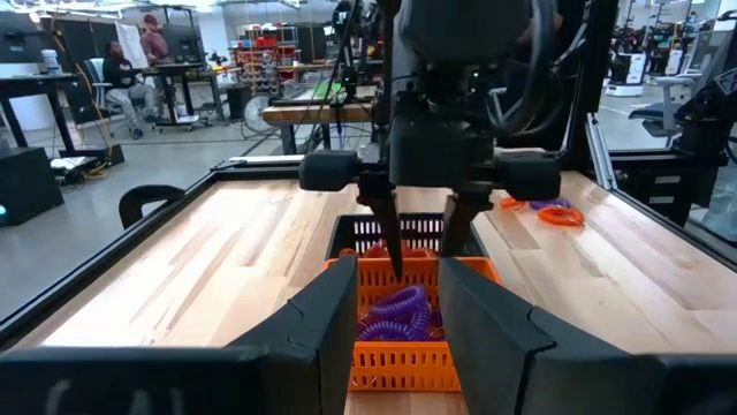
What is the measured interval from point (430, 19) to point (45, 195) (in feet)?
13.089

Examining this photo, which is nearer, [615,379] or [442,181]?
[615,379]

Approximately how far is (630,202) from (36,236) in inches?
133.44

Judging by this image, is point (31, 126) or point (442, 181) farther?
point (31, 126)

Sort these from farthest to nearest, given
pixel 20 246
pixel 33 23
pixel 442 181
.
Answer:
1. pixel 33 23
2. pixel 20 246
3. pixel 442 181

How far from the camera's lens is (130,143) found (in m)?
4.385

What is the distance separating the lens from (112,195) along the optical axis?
10.667 feet

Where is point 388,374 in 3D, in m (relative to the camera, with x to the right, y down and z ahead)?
(0.012, 0.119, 0.272)

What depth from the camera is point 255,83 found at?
3.837 meters

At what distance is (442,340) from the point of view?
0.994 feet

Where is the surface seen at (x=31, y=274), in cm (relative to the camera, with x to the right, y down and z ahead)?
(-192.3, 36.1, 208.6)

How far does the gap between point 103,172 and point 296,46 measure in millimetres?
2355

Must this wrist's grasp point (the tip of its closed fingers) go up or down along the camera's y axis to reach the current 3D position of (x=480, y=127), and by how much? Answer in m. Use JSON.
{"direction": "up", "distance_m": 0.072}

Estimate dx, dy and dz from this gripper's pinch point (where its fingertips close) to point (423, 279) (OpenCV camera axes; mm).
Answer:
(39, 46, 247)

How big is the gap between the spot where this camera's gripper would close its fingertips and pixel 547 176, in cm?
19.8

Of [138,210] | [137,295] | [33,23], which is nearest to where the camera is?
[137,295]

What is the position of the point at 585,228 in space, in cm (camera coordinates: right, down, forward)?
(30.1, 2.5, 52.1)

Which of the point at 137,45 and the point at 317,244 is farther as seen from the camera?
the point at 137,45

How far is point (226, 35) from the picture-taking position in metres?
4.295

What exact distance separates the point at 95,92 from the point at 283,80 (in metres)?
2.097

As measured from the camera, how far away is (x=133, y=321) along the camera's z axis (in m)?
0.372

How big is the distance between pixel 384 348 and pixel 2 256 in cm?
309.3

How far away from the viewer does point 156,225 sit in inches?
23.81

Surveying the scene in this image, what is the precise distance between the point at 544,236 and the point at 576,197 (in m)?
0.187

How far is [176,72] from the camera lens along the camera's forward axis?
4120 mm

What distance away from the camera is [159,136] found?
4.414m

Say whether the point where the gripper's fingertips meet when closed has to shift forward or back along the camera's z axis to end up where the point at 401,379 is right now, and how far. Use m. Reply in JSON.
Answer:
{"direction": "forward", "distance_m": 0.164}
